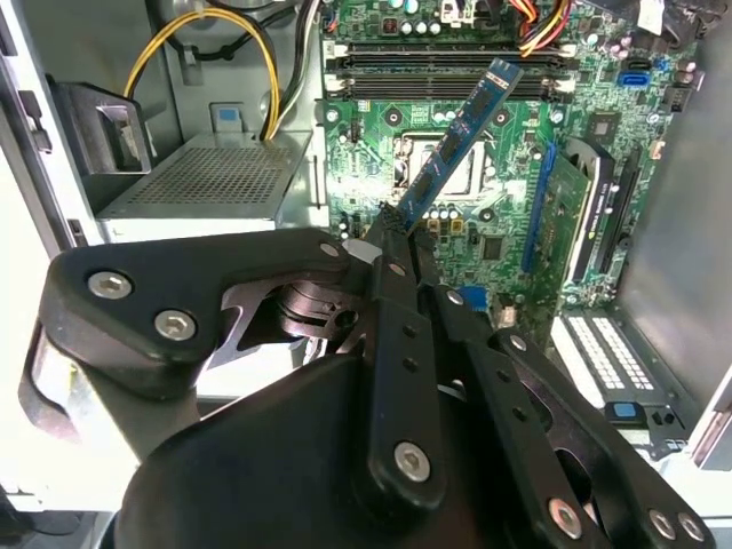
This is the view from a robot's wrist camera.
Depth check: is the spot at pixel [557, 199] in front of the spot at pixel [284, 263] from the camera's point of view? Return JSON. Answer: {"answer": false}
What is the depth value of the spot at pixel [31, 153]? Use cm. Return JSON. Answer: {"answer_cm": 17.9}
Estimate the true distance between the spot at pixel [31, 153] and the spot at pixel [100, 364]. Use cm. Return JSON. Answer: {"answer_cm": 15.6}
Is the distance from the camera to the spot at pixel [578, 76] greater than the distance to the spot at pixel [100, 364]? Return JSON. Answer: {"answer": true}
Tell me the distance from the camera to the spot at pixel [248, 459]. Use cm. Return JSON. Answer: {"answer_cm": 6.1}
